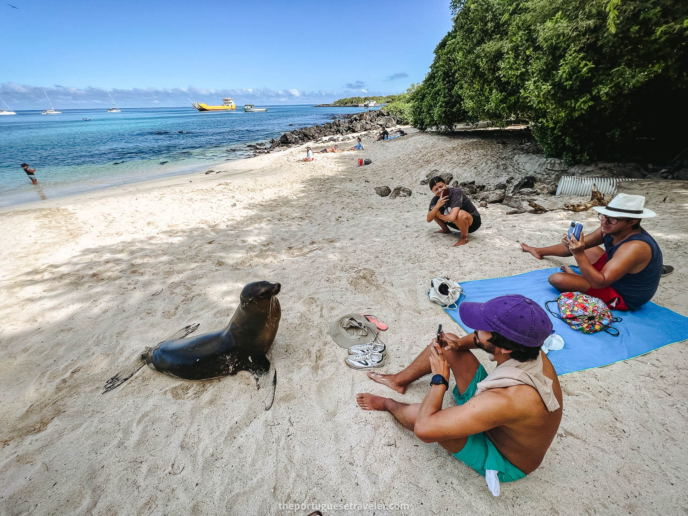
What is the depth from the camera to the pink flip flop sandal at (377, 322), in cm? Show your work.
Edges: (362, 313), (385, 330)
True size across the view ≈ 38.7 cm
Size in the image = √((385 - 362)² + (330 - 313)²) = 29 px
Focal length ≈ 280 px
Depth = focal length · true size / size in the image = 280 · 38.7 / 29 = 373.7 cm
